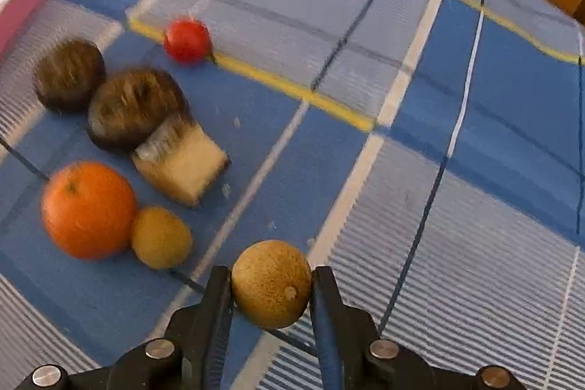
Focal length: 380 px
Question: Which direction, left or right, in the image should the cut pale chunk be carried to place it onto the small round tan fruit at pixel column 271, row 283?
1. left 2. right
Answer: 2. right

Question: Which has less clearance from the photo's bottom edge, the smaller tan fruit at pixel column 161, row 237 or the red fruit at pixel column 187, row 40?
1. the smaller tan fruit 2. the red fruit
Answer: 1. the smaller tan fruit

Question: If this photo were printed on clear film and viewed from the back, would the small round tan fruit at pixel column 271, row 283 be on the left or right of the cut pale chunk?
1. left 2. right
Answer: 1. left

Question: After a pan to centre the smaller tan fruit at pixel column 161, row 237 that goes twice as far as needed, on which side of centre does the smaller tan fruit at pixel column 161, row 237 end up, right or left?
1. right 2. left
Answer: 1. right

